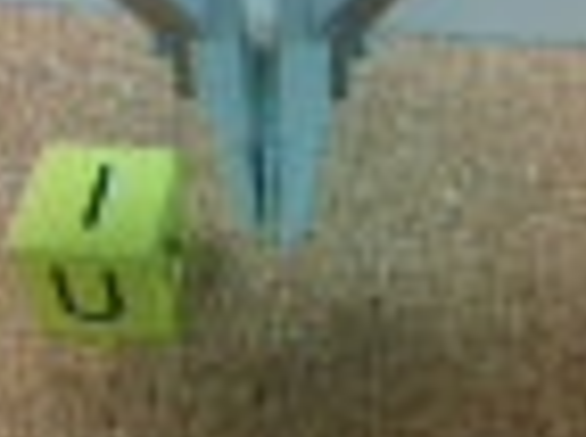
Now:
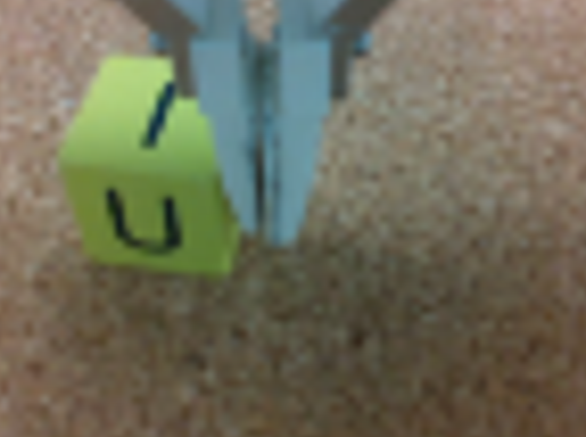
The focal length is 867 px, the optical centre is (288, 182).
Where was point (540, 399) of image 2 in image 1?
out of view
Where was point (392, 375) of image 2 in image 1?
[288, 429]
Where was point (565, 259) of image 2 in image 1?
[452, 317]
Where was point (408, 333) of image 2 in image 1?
[306, 390]
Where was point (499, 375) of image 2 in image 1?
[385, 427]
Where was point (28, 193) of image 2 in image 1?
out of view
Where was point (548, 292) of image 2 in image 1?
[435, 348]
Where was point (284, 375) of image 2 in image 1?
[190, 432]
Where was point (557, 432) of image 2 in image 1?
out of view
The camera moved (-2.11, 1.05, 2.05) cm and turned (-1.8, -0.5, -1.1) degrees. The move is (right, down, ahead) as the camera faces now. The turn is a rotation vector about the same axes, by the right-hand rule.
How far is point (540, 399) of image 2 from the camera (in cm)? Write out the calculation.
Match in image 1: out of view, so can't triangulate
Depth: about 18.0 cm
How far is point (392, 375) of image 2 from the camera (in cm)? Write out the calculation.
Match in image 1: (288, 429)
Lens distortion: small
Without the rotation = (288, 429) rotated by (1.8, 0.5, 1.1) degrees = (291, 400)
Shift in x = 291 - 392 = -101 px
Pixels from centre = 291 - 288 = 3 px
Depth = (focal length * move right - pixels from centre * move ahead) / shift = (867 * (-2.11) - 3 * 2.05) / (-101) = (-1829.37 - 6.15) / (-101) = -1835.52 / (-101) = 18.2 cm
